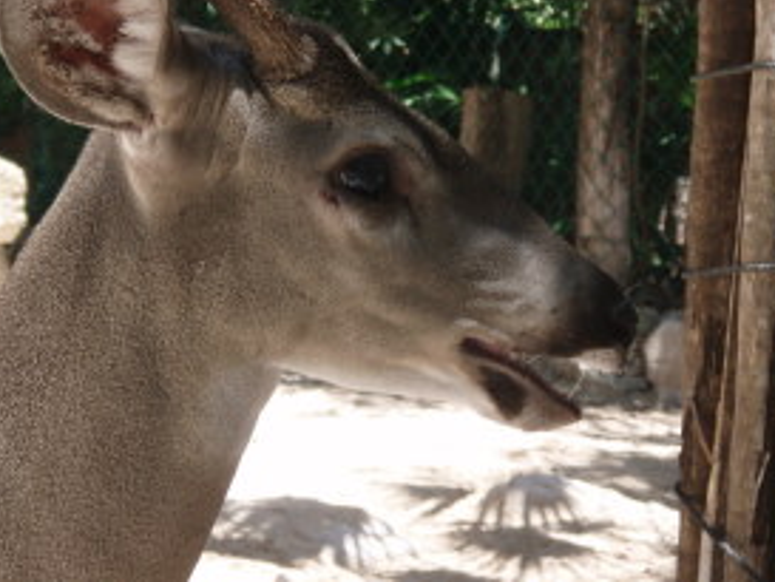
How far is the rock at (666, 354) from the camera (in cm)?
732.4
